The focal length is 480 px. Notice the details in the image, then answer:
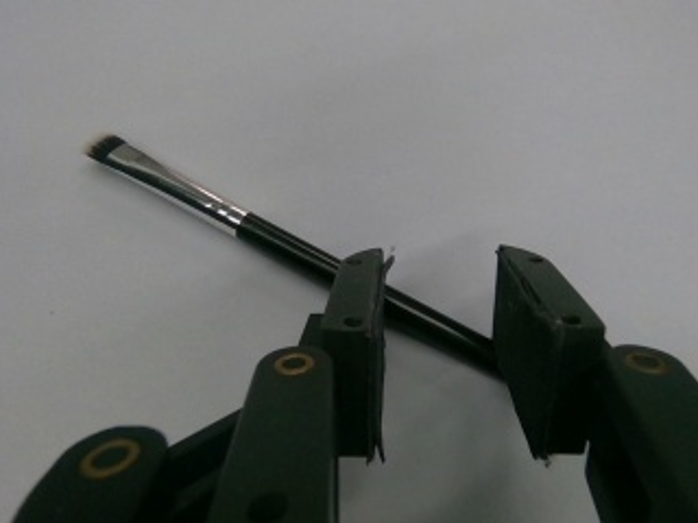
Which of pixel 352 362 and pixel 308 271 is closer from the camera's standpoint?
pixel 352 362

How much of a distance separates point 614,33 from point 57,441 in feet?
0.637

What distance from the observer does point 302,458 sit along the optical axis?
52 mm

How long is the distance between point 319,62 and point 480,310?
0.295ft

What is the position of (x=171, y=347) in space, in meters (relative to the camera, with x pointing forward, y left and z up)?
(0.113, 0.041, -0.020)

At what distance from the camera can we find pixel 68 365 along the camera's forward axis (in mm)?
112

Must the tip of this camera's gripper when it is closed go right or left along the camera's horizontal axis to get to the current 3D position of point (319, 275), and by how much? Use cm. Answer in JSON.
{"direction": "left", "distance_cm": 2.7}

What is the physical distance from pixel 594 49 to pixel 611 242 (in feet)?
0.233

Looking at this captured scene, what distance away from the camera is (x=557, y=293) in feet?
0.242

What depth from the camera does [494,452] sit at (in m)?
0.101

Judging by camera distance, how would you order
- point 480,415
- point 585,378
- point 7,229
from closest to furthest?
point 585,378, point 480,415, point 7,229

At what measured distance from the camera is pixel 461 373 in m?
0.108

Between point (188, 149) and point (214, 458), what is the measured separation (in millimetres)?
94

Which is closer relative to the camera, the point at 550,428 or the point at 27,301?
the point at 550,428

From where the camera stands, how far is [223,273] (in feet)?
0.392

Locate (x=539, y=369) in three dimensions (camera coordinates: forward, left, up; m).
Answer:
(0.071, -0.030, -0.017)

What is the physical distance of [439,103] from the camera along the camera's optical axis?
14.0 centimetres

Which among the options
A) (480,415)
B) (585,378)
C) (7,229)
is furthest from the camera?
(7,229)

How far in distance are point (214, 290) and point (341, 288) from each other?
4.8 cm

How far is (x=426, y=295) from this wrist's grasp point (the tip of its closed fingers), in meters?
0.004

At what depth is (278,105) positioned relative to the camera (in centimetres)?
14.0

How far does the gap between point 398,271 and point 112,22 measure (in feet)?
0.394

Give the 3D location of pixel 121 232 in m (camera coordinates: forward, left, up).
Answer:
(0.125, 0.057, 0.007)

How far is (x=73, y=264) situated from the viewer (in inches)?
4.78

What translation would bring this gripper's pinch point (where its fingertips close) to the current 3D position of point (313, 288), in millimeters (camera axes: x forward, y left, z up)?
(5, 28, 1)

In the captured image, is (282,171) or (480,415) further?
(282,171)

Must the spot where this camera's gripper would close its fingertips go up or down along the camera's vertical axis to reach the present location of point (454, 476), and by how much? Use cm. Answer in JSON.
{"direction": "down", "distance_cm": 3.9}
